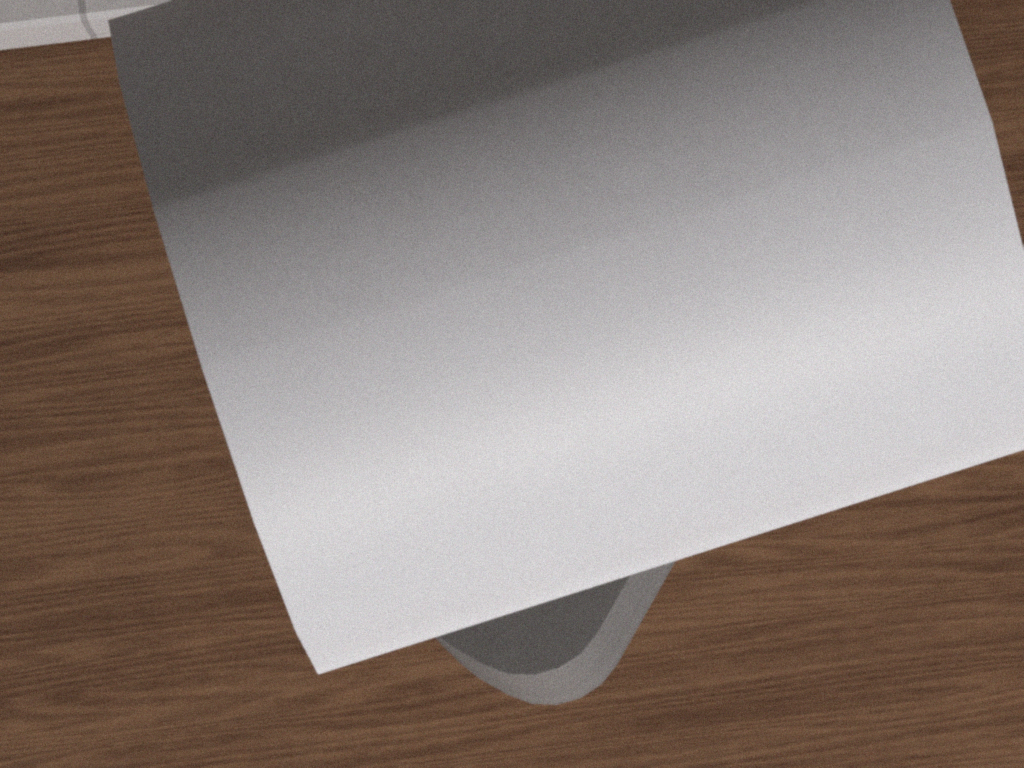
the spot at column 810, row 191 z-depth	42.4 cm
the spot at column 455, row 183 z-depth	42.4 cm
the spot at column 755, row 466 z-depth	44.4 cm
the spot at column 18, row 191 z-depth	190.2 cm
